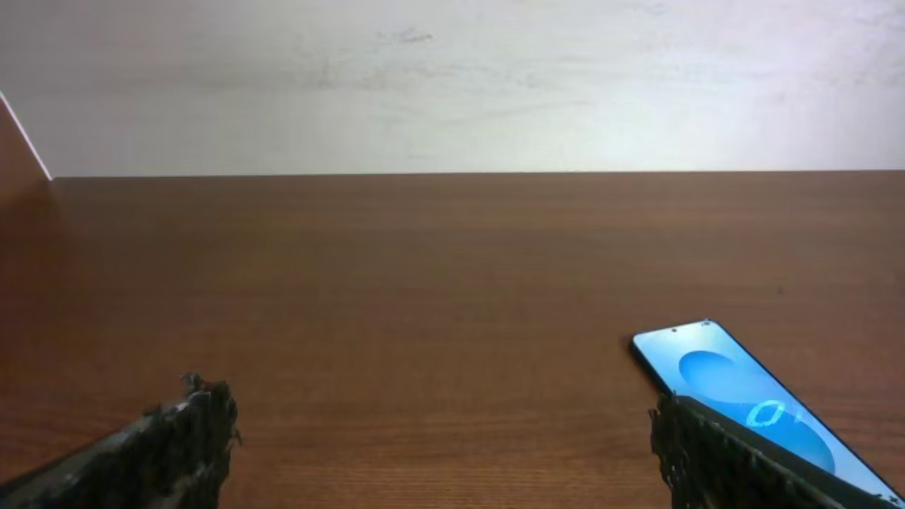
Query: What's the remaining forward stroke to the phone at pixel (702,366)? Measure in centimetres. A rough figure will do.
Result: 18 centimetres.
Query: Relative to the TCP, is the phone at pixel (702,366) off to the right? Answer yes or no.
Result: Yes.
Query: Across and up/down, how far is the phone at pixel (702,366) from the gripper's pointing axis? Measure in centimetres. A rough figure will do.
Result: 17 centimetres to the right / 14 centimetres down.
